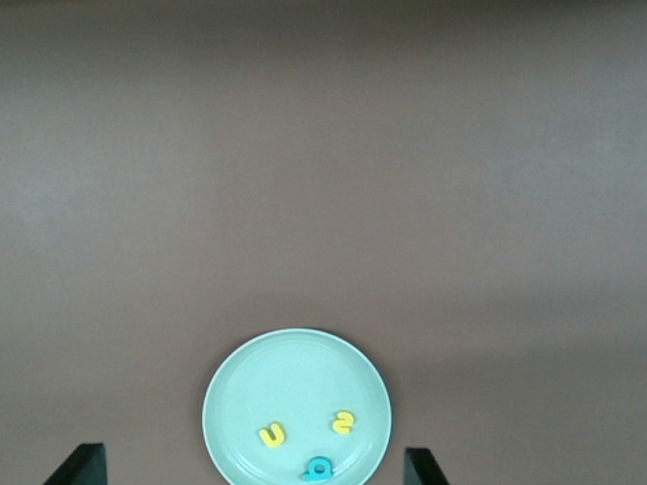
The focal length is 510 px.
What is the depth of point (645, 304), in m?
0.535
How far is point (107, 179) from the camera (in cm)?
52.9
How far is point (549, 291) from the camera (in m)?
0.535
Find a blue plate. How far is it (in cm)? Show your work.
Pixel: (296, 408)
Opposite edges: (232, 354), (362, 484)
Size in pixels = sqrt((362 - 232)^2 + (484 - 354)^2) = 184 px
Physical size ≈ 19.5 cm
Depth = focal length * physical size / size in pixels = 510 * 19.5 / 184 = 54.0 cm
